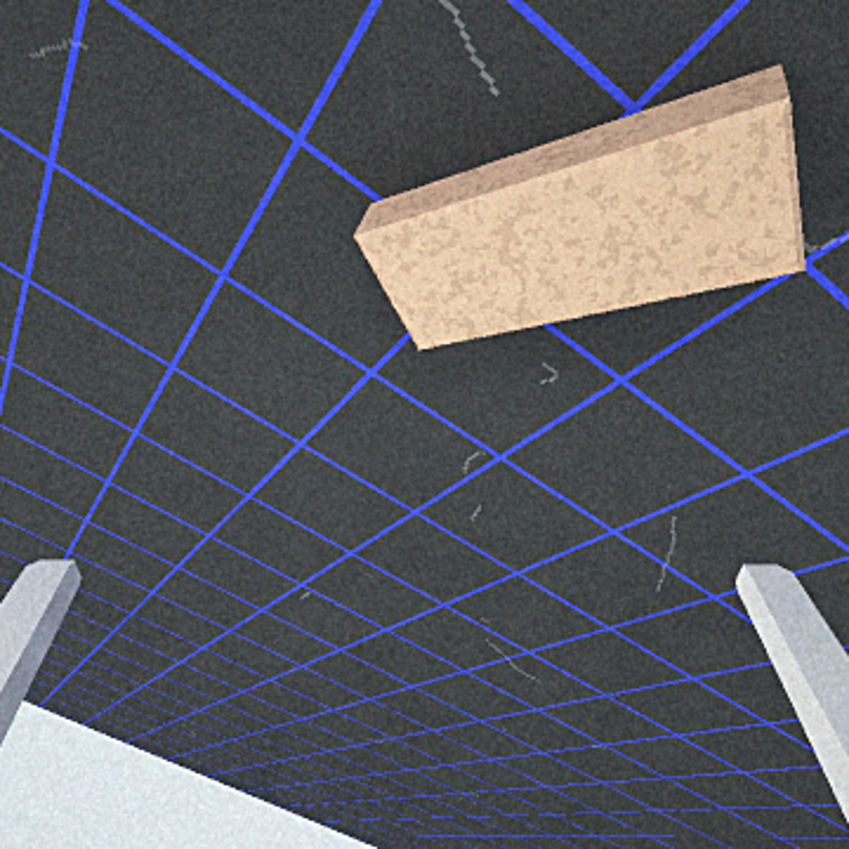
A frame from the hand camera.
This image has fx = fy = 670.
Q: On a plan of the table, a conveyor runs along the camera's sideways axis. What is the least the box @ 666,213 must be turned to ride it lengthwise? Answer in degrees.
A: ~25°
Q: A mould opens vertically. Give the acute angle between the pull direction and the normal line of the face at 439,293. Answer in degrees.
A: ~0°
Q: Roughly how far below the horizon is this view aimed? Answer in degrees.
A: ~40°
